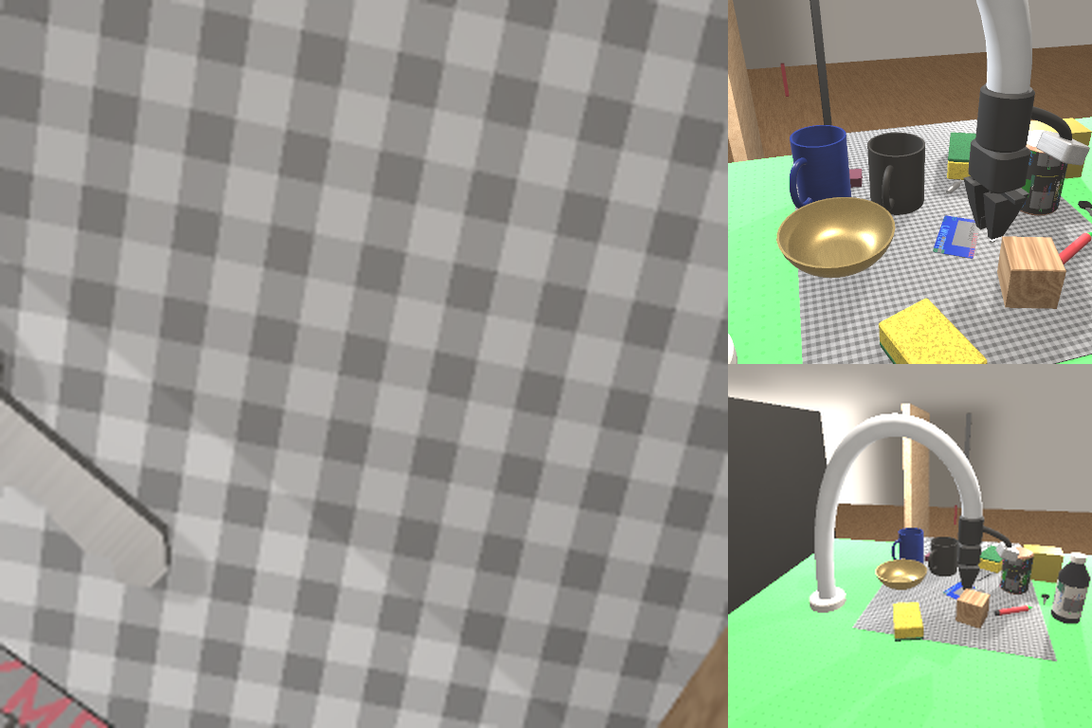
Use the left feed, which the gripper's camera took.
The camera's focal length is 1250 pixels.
<question>What's the depth to the point at (58, 239)?
A. 133 millimeters
B. 199 millimeters</question>
<answer>A</answer>
<question>need distance the point at (619, 351) to the point at (335, 492)
A. 13 millimeters
B. 55 millimeters
C. 34 millimeters
D. 21 millimeters</question>
<answer>C</answer>
<question>What's the depth of the point at (418, 536) in this frame?
A. 30 millimeters
B. 64 millimeters
C. 138 millimeters</question>
<answer>C</answer>
